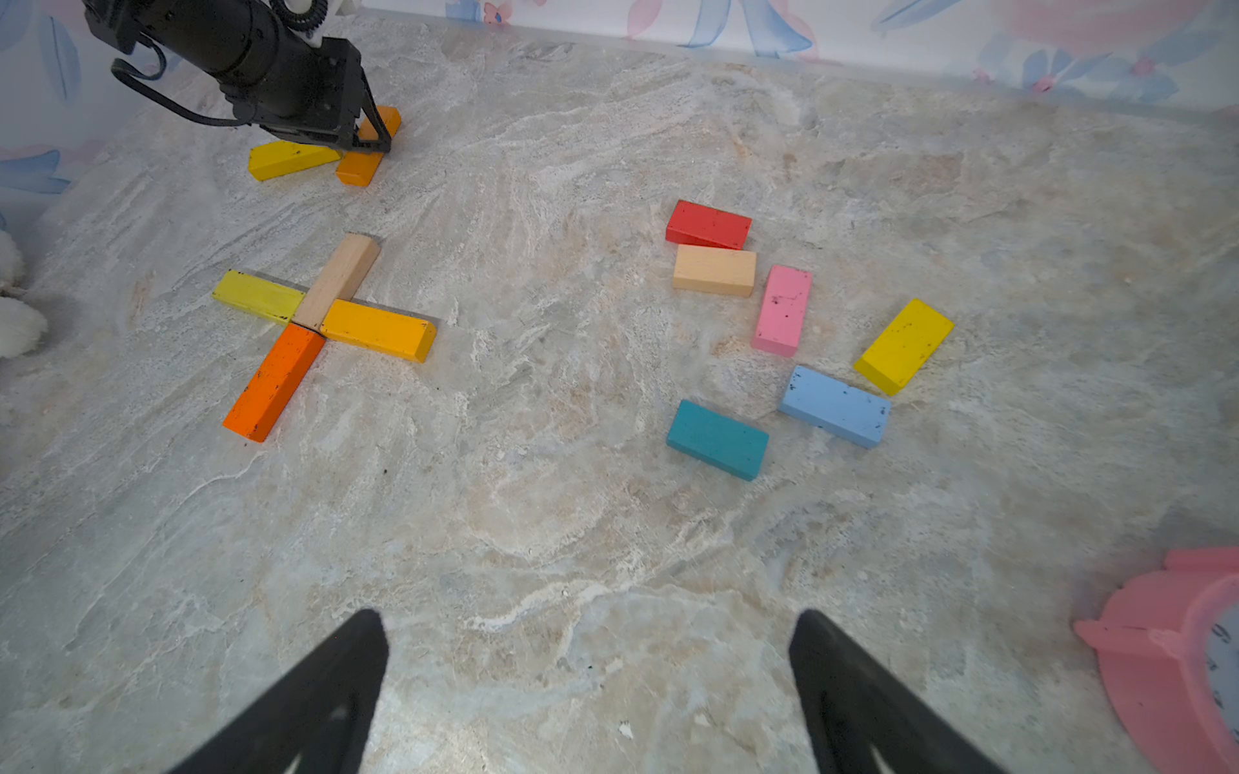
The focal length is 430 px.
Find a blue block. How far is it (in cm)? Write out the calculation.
Position in the image: (716, 439)
Endpoints: (673, 422), (762, 459)
Size in the image = sqrt((762 - 673)^2 + (459 - 422)^2) = 96 px
Real size: about 6.0 cm
Distance from the camera = focal length * real size / size in the image = 430 * 6.0 / 96 = 26.9 cm
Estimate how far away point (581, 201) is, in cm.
38.6
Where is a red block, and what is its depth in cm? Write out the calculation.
Position in the image: (703, 227)
Endpoints: (670, 219), (745, 239)
Size in the image = sqrt((745 - 670)^2 + (239 - 219)^2) = 78 px
Real size: about 6.1 cm
Distance from the camera = focal length * real size / size in the image = 430 * 6.1 / 78 = 33.6 cm
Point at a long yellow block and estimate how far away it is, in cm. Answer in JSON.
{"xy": [384, 331], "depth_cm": 34.1}
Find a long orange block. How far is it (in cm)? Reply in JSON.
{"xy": [255, 412], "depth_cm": 32.9}
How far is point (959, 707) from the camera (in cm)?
23.2
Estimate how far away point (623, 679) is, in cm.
25.4
